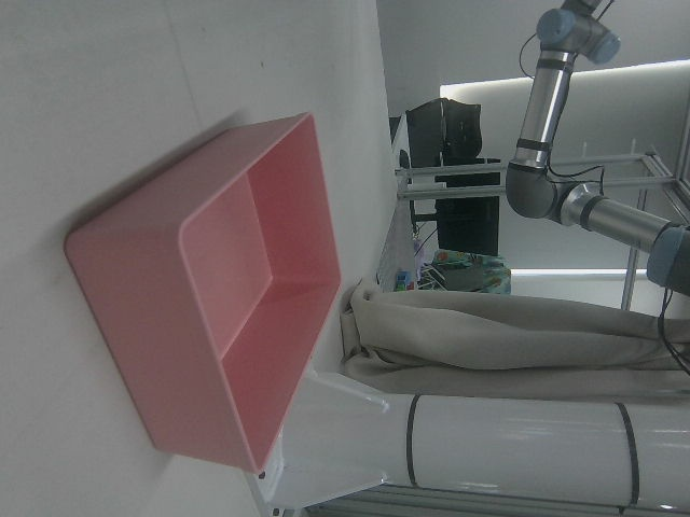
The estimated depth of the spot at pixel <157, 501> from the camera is 17.1 in.
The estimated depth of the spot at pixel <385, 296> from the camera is 41.0 in.
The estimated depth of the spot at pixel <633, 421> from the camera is 23.0 in.
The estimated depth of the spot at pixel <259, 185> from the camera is 24.0 in.
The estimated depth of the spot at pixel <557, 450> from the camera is 22.9 in.
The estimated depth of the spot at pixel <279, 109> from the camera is 27.3 in.
